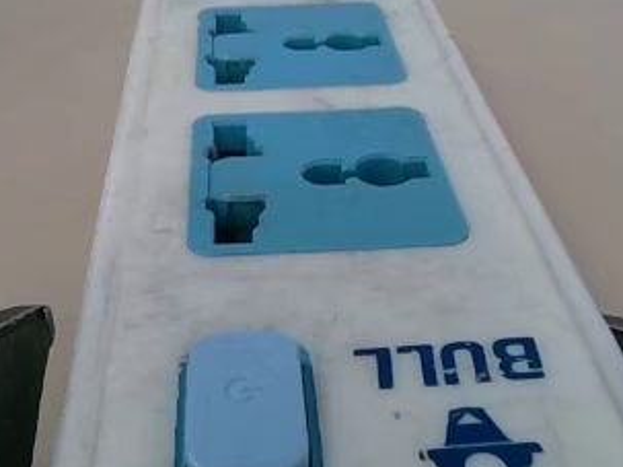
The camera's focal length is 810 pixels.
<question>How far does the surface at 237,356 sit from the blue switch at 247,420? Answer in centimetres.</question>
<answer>0.7</answer>
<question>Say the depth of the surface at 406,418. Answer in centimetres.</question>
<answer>7.3</answer>
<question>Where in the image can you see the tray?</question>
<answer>No tray visible</answer>
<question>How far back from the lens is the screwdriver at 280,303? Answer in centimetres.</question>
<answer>No screwdriver visible</answer>
